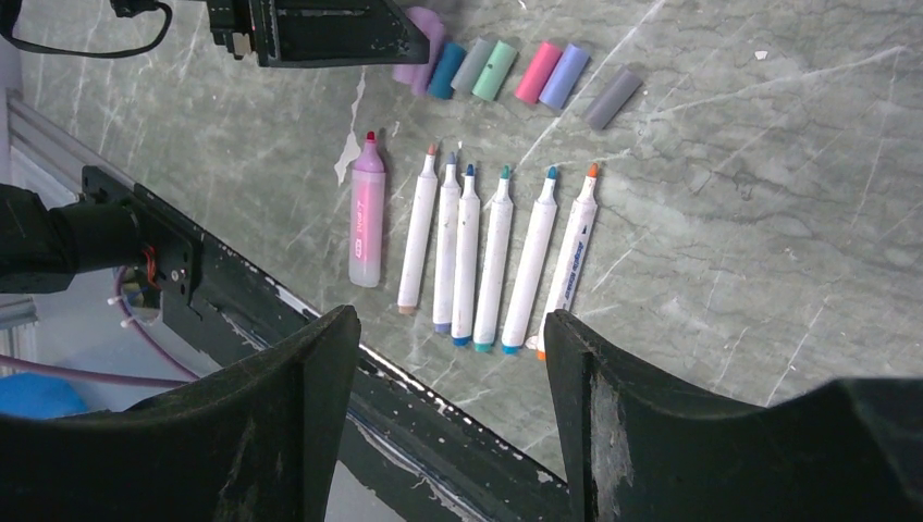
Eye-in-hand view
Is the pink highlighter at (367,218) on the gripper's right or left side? Left
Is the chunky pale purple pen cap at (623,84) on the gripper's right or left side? Right
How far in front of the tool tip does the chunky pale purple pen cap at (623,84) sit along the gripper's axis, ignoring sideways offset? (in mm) 125 mm
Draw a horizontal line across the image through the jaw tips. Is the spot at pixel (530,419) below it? Yes
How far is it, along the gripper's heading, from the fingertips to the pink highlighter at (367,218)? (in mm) 137 mm
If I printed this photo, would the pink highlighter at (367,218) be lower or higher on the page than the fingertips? Higher
